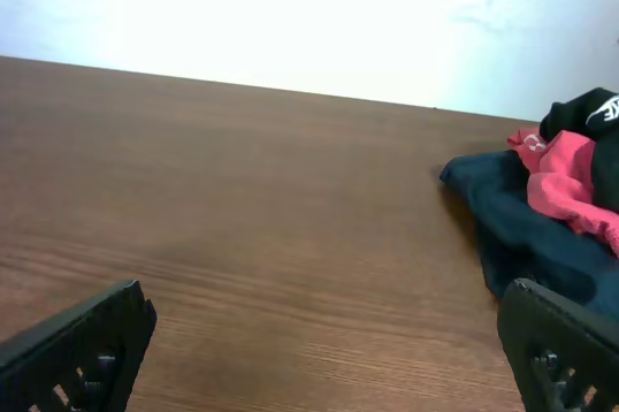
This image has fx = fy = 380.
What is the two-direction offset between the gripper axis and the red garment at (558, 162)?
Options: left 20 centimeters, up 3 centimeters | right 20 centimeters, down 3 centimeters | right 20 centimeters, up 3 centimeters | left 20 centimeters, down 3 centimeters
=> right 20 centimeters, down 3 centimeters
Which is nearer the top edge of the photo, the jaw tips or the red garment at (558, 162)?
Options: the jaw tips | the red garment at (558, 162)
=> the red garment at (558, 162)
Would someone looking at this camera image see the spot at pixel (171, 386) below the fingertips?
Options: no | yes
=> yes
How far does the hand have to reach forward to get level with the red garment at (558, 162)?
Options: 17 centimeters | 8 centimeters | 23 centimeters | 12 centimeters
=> 23 centimeters
